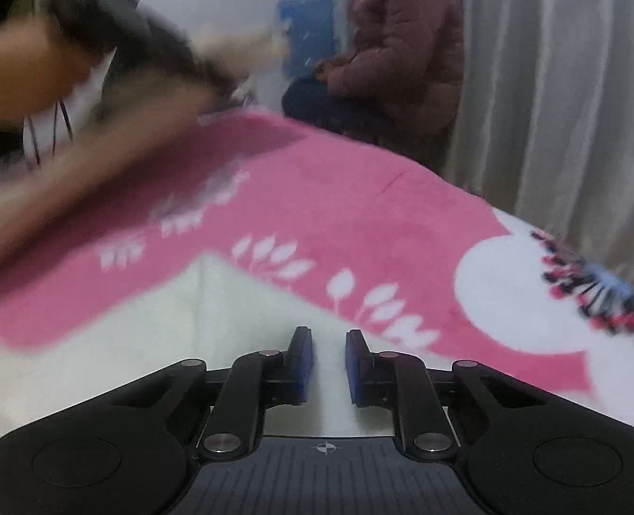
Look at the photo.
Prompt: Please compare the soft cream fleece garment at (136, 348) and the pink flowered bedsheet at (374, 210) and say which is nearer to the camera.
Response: soft cream fleece garment

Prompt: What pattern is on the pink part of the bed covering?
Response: It has white leaf-like shapes printed on the pink background.

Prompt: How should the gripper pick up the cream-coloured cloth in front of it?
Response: Pinch a raised fold of the cloth gently and lift it slowly, so the covering underneath isn't caught as well.

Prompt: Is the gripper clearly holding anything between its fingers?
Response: No, the fingers look open and empty

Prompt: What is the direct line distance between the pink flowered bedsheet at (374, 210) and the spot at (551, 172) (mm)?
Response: 886

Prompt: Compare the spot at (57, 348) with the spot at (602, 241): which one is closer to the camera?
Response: spot at (57, 348)

